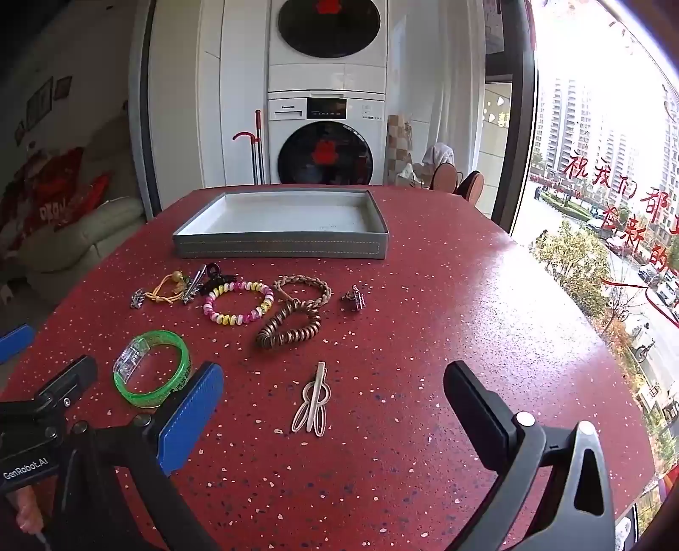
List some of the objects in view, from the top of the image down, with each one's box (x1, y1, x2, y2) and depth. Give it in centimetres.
- white washing machine: [268, 92, 387, 185]; 116.2 cm
- brown chair: [430, 163, 457, 193]; 88.2 cm
- brown chair: [454, 171, 485, 206]; 89.1 cm
- gray rectangular tray: [173, 186, 389, 259]; 41.7 cm
- silver hair clip: [182, 265, 207, 305]; 26.2 cm
- yellow hair tie: [144, 271, 187, 304]; 27.8 cm
- braided brown bracelet: [273, 275, 332, 309]; 26.5 cm
- colorful beaded bracelet: [203, 281, 274, 326]; 23.5 cm
- silver hair clip: [341, 285, 366, 312]; 25.0 cm
- silver hair clip: [130, 289, 145, 309]; 24.3 cm
- brown coil hair tie: [257, 299, 321, 349]; 19.4 cm
- green plastic bracelet: [113, 331, 191, 409]; 16.3 cm
- silver hair clip: [292, 362, 331, 437]; 16.1 cm

